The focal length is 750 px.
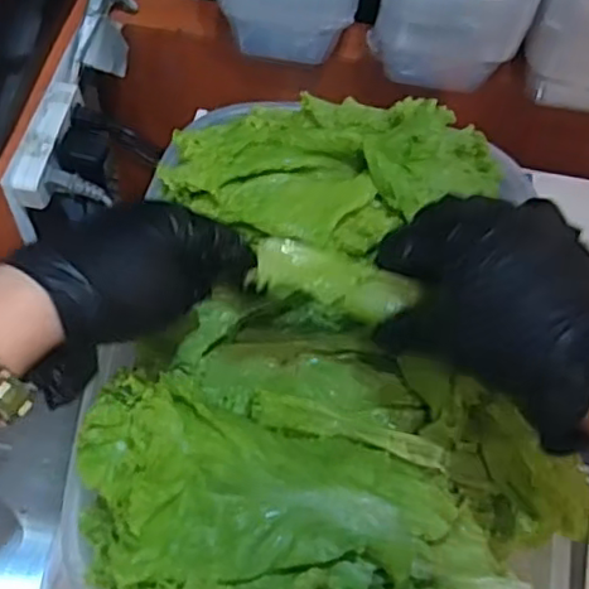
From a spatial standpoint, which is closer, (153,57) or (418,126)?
(418,126)

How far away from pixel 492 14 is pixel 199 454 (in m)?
0.41

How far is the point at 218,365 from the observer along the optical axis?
0.47m

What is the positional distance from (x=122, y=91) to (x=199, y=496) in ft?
1.69

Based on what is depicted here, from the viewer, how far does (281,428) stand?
16.60 inches

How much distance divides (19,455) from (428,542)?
355 millimetres

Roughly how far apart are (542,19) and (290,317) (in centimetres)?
31.5

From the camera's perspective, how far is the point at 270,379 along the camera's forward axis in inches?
17.90

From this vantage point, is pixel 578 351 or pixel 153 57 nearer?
pixel 578 351

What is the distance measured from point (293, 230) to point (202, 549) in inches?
6.94

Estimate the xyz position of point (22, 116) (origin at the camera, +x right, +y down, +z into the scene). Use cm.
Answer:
(-23.5, -15.3, 61.9)

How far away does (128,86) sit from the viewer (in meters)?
0.76

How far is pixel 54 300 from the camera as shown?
303 millimetres

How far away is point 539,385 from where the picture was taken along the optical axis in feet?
1.03

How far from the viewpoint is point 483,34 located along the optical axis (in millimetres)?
600

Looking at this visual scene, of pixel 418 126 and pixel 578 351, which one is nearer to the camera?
pixel 578 351

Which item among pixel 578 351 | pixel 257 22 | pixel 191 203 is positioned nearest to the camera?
pixel 578 351

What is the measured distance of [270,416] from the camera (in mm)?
430

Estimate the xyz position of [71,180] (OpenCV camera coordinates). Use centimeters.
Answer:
(-18.7, -9.5, 61.2)

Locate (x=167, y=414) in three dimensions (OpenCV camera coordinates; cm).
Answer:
(-6.6, 5.9, 39.3)

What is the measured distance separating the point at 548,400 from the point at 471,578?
0.12 m

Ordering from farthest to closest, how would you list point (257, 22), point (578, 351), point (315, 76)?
point (315, 76), point (257, 22), point (578, 351)

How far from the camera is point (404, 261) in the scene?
36.7 cm
